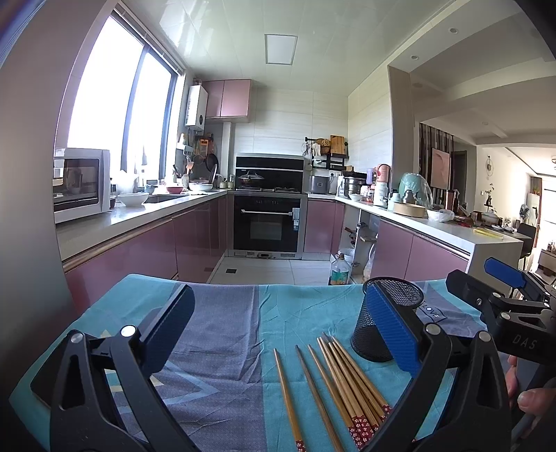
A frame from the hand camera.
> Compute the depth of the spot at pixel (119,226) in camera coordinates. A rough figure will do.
0.5 m
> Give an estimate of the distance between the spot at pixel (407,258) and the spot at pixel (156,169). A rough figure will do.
2.4 m
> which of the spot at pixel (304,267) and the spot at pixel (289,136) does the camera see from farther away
the spot at pixel (289,136)
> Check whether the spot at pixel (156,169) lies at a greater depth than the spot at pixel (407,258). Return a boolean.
true
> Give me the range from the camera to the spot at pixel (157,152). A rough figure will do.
1.9 m
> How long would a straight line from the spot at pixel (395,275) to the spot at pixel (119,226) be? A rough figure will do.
1.4 m
